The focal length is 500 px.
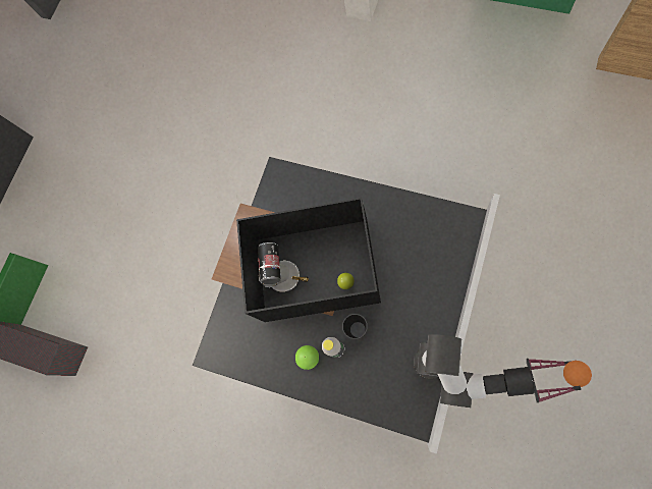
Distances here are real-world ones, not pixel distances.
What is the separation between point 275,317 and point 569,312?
55.45 inches

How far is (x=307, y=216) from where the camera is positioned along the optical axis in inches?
64.52

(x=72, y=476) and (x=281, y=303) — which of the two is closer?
(x=281, y=303)

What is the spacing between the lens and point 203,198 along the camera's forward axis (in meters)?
2.676

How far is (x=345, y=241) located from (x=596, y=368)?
132.2cm

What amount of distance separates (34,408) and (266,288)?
1.556m

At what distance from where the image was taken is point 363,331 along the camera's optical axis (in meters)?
1.656

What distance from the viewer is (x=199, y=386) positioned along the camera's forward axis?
2412 millimetres

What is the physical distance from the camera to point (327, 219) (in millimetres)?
1693

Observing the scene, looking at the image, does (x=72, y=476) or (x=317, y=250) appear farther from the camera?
(x=72, y=476)

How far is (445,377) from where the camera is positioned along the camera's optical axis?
119.6 cm

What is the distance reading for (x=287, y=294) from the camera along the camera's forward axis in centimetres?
173.1

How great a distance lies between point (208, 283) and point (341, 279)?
1.093 m

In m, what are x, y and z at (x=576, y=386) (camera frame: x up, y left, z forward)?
(-0.348, -0.611, 1.191)

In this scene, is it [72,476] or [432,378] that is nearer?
[432,378]

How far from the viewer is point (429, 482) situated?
7.029 ft

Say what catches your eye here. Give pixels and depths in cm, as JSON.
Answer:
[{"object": "cup", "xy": [355, 326], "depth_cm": 166.5}, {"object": "can", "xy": [269, 263], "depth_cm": 158.4}, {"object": "bottle", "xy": [333, 347], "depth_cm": 150.8}]

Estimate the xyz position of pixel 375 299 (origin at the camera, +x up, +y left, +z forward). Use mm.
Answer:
(-173, -157, 1587)
